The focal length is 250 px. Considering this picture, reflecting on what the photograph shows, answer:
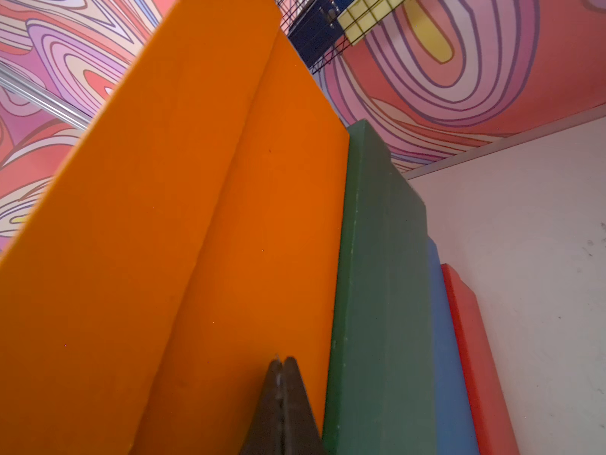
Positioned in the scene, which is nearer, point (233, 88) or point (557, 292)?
point (233, 88)

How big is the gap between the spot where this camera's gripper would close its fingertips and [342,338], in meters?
0.036

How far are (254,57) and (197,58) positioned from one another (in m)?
0.030

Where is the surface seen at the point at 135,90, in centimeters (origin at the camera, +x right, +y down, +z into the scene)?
(-4.7, -3.6, 6.9)

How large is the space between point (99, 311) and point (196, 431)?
0.044 m

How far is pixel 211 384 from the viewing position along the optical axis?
0.078 meters

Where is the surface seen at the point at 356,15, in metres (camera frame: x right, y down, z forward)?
(0.046, -0.171, 0.224)

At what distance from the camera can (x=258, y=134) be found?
0.112 meters

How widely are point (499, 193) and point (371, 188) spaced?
409 millimetres

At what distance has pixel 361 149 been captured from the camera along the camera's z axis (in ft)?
0.557

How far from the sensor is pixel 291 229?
11.7 cm

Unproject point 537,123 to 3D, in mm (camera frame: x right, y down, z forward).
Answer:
(391, -163, 452)

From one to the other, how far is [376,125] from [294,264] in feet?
1.594

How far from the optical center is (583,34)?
13.79 inches

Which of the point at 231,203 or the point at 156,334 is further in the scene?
the point at 231,203

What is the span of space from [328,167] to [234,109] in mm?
69

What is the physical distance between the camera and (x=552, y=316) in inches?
13.63

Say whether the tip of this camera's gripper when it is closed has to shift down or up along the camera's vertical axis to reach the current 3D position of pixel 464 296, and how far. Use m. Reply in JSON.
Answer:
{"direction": "down", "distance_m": 0.034}

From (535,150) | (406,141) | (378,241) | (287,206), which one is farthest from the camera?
(406,141)

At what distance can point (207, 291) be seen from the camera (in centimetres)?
8.2

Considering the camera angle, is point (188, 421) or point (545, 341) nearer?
point (188, 421)

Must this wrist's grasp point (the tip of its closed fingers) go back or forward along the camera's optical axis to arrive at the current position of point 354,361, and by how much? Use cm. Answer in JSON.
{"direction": "forward", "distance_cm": 2.9}

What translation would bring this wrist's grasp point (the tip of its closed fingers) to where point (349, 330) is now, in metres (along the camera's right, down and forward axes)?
(0.028, -0.004, 0.030)

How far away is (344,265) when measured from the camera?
138 millimetres

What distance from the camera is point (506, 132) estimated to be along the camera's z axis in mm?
476

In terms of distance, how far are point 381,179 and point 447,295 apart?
214mm

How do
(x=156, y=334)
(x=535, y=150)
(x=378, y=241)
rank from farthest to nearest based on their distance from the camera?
(x=535, y=150)
(x=378, y=241)
(x=156, y=334)
